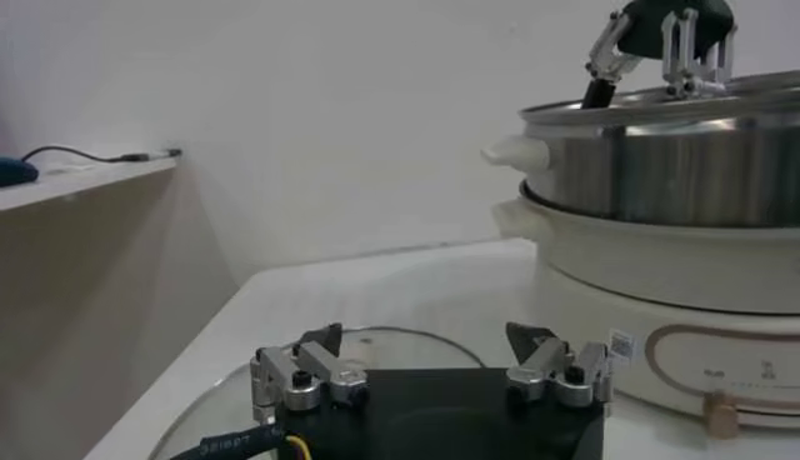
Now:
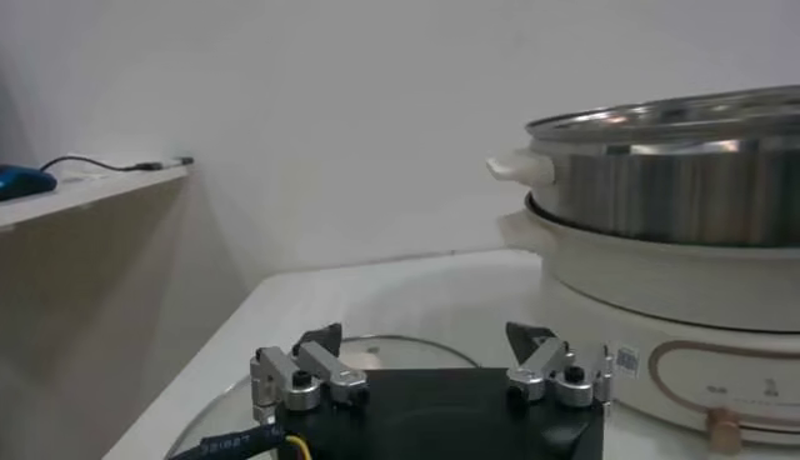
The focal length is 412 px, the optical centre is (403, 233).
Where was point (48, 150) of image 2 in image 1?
[31, 142]
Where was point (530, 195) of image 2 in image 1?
[525, 182]
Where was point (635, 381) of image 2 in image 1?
[631, 368]
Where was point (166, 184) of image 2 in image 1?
[154, 175]
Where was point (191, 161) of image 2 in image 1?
[180, 153]
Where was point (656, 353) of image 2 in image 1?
[653, 338]
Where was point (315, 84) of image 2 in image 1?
[306, 74]
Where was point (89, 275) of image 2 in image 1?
[75, 271]
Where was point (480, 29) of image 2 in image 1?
[473, 19]
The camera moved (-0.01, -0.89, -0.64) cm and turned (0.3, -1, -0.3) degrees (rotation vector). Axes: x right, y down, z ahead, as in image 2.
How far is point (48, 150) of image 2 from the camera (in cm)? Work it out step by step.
In image 1: (31, 142)
Lens distortion: small
Corrected for the turn = (31, 142) rotated by (-0.3, 1, 0.3) degrees = (45, 144)
Parallax in y = 144 - 150 = -6 px, too small to triangulate
Depth by eye: about 69.0 cm
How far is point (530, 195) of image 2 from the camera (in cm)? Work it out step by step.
In image 1: (525, 182)
Lens distortion: small
Corrected for the turn = (525, 182) rotated by (-0.3, 1, 0.3) degrees = (533, 185)
Parallax in y = 185 - 195 = -10 px
Pixels from centre = 185 - 233 = -48 px
Depth = (focal length * move down - pixels from centre * move ahead) / parallax = (412 * (-0.89) - (-48) * (-0.64)) / (-10) = (-366.68 - 30.72) / (-10) = -397.4 / (-10) = 39.7 cm
